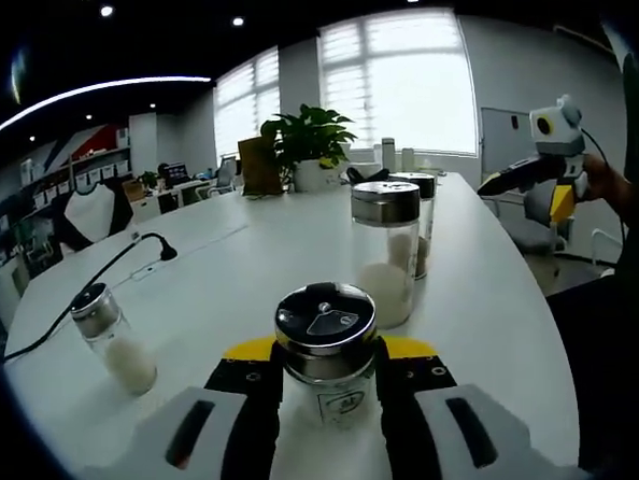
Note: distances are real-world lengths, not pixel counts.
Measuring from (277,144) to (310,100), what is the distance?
208.1 centimetres

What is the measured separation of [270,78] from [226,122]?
1.236 meters

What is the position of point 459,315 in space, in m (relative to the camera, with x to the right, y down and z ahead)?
(0.137, 0.075, 0.182)

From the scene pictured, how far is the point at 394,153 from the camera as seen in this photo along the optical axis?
987 mm

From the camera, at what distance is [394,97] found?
76.09 inches

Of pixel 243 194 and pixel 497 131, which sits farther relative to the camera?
pixel 497 131

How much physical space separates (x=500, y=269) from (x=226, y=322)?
352 mm

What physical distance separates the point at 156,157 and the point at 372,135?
4398mm

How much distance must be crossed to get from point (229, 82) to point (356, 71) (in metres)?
2.467

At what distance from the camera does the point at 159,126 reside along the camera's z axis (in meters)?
3.677

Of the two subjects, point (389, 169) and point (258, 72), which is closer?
point (389, 169)

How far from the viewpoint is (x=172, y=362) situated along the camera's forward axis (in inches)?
5.93

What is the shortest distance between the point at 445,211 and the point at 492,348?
1.490 ft

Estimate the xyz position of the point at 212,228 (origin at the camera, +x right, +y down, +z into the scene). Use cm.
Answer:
(-27.4, -2.8, 53.1)

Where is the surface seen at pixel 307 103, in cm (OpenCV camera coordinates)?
(-17.4, -169.4, 245.4)

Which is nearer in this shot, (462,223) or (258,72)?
(462,223)

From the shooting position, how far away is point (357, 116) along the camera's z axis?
2232 millimetres

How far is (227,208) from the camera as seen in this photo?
2.490 ft

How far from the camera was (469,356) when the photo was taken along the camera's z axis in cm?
13.5

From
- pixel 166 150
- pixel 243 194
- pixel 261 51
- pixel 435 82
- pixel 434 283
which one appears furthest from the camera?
pixel 166 150

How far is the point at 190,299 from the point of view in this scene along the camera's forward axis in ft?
0.805

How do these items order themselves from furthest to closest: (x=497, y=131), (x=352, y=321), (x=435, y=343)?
(x=497, y=131) → (x=435, y=343) → (x=352, y=321)

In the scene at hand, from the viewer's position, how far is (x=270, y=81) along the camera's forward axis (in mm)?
2664
